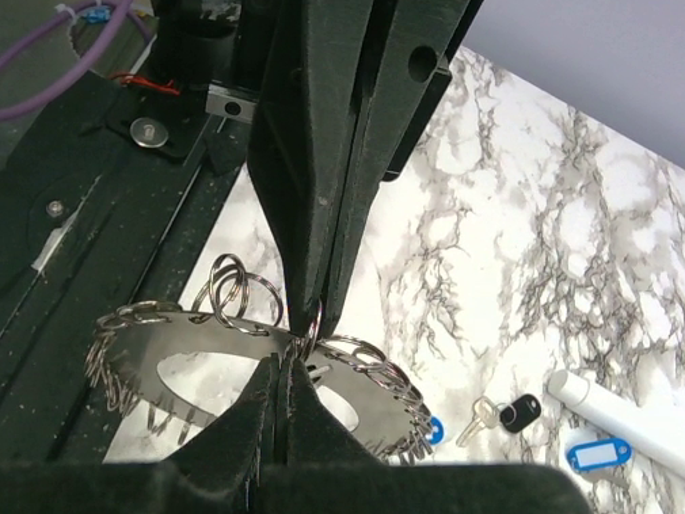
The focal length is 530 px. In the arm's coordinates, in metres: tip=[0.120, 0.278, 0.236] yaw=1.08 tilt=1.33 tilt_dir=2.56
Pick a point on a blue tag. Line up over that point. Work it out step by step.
Blue tag: at (613, 452)
Where the gripper would land: (174, 475)
Error right in the picture ≈ 0.350 m
Error up in the picture ≈ 0.025 m
Picture right, in the arm's axes = (cos(yaw), sin(yaw)) = (cos(1.08), sin(1.08)) = (0.471, 0.882)
Picture up, in the arm's axes = (-sin(yaw), cos(yaw)) = (-0.882, 0.471)
Move = error right × picture right + error up × picture up = 0.350 × (0.471, 0.882) + 0.025 × (-0.882, 0.471) = (0.143, 0.320) m
Goal = tip + move = (0.120, 0.278) + (0.143, 0.320) = (0.263, 0.598) m
Distance to move = √(0.143² + 0.320²) = 0.350 m
Already lined up (within 0.02 m)? 0.350 ≥ 0.02, so no
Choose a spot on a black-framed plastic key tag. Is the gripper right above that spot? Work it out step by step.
Black-framed plastic key tag: at (525, 408)
Where the gripper would land: (174, 475)
Error right in the picture ≈ 0.286 m
Error up in the picture ≈ 0.062 m
Picture right, in the arm's axes = (cos(yaw), sin(yaw)) = (cos(1.08), sin(1.08)) = (0.471, 0.882)
Picture up, in the arm's axes = (-sin(yaw), cos(yaw)) = (-0.882, 0.471)
Move = error right × picture right + error up × picture up = 0.286 × (0.471, 0.882) + 0.062 × (-0.882, 0.471) = (0.080, 0.281) m
Goal = tip + move = (0.120, 0.278) + (0.080, 0.281) = (0.200, 0.559) m
Distance to move = √(0.080² + 0.281²) = 0.292 m
Lined up (within 0.02 m)? 0.292 ≥ 0.02, so no
